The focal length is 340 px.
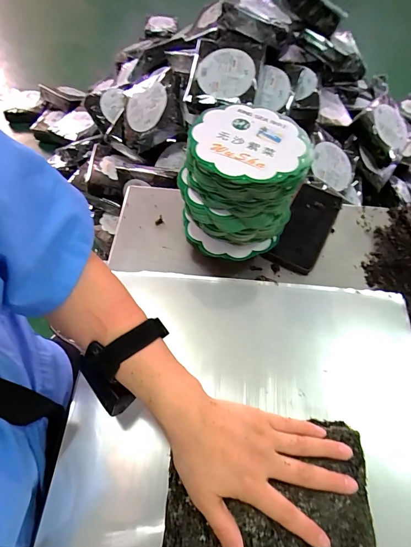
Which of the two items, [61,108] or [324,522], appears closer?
[324,522]

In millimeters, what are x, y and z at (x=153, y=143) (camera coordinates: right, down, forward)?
(-159, -398, 1042)

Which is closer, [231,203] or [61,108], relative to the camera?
[231,203]

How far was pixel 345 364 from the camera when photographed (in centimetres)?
52.5

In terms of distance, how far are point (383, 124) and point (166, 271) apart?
0.907m

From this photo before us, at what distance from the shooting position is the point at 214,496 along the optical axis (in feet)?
0.943

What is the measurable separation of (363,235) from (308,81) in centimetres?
63.1

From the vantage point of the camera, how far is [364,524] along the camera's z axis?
303 millimetres

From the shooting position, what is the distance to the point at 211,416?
309 mm

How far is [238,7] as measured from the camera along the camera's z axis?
2.720 feet

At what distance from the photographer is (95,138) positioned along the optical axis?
1.198 metres

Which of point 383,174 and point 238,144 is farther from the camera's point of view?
point 383,174

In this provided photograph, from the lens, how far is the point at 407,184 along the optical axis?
1182 millimetres

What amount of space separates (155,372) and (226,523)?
0.137 m

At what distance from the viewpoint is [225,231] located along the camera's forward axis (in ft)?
1.376

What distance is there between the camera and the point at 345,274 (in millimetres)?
505

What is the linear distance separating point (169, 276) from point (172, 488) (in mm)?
263

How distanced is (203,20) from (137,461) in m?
1.236

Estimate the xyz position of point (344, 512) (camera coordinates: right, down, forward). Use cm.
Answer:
(12.5, 21.6, 30.8)

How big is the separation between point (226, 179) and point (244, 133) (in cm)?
7.3

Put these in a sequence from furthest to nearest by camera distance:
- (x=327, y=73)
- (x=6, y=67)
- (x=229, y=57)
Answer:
(x=6, y=67)
(x=327, y=73)
(x=229, y=57)

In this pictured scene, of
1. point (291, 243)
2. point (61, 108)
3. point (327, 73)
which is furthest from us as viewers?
point (61, 108)

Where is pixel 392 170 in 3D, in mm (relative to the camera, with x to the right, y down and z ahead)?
(607, -335, 1108)
